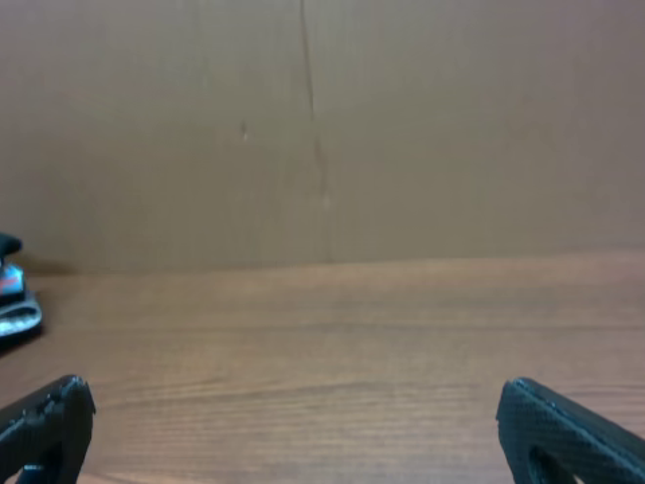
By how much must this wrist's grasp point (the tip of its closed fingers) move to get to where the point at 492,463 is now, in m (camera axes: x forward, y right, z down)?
(0.255, 0.139, 0.139)

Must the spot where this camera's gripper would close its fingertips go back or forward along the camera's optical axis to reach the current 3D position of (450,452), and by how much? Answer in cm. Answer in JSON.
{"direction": "forward", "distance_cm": 26.7}

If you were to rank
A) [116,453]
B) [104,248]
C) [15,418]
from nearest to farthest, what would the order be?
[15,418] < [116,453] < [104,248]

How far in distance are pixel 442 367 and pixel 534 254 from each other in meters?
0.276

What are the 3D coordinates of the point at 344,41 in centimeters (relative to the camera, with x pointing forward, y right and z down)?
(54.5, 2.7, -25.1)

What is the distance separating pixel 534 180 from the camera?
59.6 centimetres

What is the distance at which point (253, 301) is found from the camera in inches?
24.12

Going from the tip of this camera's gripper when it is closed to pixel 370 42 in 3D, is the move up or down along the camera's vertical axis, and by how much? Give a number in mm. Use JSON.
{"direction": "up", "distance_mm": 282}

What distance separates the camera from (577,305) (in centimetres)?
51.7

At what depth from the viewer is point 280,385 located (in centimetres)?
45.5

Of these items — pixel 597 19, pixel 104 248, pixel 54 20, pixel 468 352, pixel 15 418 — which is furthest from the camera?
pixel 104 248

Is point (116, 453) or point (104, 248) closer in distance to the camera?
point (116, 453)

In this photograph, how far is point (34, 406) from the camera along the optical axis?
7.3 centimetres

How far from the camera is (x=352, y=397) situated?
1.405ft

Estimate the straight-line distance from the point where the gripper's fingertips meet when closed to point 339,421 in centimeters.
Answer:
33.7

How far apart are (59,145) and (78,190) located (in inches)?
2.90

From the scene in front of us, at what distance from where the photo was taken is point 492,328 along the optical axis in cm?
49.7

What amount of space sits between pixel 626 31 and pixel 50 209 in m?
0.844

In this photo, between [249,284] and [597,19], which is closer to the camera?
[597,19]

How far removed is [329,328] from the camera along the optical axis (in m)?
0.535

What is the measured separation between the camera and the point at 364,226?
653mm

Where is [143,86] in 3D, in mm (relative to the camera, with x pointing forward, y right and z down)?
(593, -252, -218)

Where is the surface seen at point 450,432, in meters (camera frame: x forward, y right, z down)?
(0.380, 0.109, 0.163)

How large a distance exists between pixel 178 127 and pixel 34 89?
0.224 metres

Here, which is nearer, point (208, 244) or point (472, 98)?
point (472, 98)

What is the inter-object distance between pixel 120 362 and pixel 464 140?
1.715ft

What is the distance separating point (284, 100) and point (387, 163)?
6.51 inches
